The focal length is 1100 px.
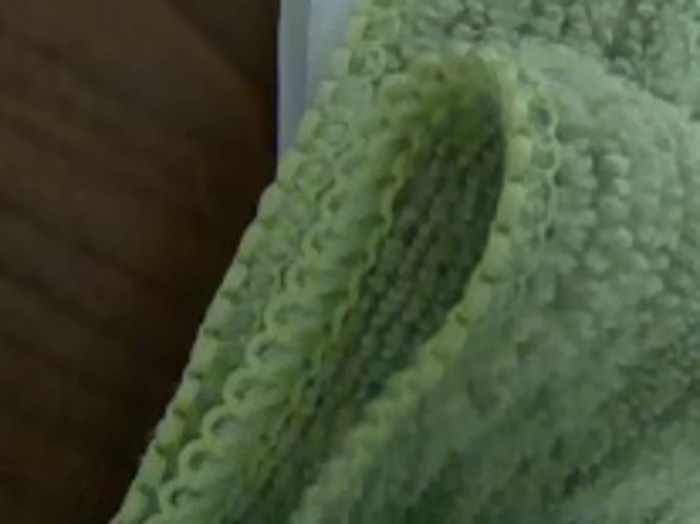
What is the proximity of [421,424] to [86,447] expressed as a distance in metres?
0.025

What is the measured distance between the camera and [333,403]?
0.086 metres

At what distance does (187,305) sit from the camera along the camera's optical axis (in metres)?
0.087

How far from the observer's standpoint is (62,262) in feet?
0.269

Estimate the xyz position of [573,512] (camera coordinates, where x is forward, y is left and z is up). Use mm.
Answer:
(97, -20, -22)

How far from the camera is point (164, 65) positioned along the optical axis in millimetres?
83

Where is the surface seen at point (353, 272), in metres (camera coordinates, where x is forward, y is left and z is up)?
(0.084, -0.001, -0.001)

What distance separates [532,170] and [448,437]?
22 mm

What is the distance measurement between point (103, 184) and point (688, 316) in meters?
0.049

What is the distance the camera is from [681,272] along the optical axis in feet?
0.295

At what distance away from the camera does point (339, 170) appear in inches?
3.34

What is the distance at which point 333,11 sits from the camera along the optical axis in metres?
0.087

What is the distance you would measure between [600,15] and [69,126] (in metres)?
0.046

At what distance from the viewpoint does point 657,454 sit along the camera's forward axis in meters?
0.099

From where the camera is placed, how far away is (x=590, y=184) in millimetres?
84

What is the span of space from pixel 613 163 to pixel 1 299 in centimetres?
4.6

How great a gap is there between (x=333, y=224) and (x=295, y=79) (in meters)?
0.012

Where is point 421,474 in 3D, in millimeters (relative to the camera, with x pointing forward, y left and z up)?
(87, -6, -17)
